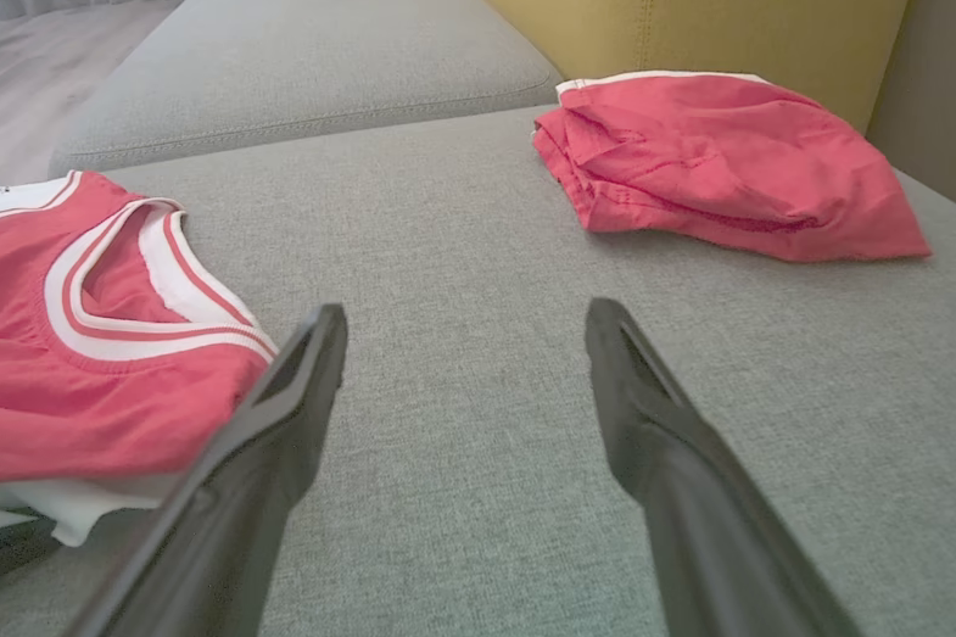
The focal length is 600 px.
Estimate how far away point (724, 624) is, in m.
0.059
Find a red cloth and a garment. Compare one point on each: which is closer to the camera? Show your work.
Red cloth: at (714, 158), depth ≈ 27.1 cm
Garment: at (10, 341), depth ≈ 22.4 cm
Comparison: 22.4 < 27.1
Closer to the camera: garment
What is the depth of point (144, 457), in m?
0.177
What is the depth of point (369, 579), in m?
0.167
